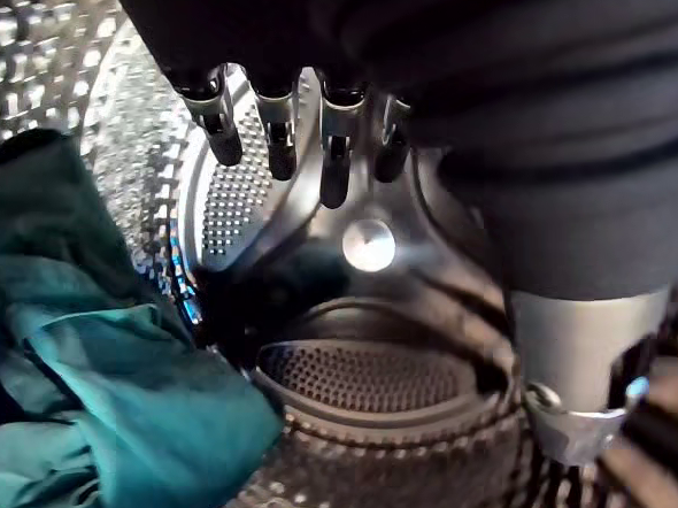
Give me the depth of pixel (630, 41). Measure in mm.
39 mm

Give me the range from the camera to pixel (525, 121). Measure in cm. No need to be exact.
5 cm

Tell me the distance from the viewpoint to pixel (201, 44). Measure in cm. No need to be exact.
6 cm

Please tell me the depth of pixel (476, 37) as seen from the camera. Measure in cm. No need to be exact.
4 cm

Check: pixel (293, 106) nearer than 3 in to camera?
No

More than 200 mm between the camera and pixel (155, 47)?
No

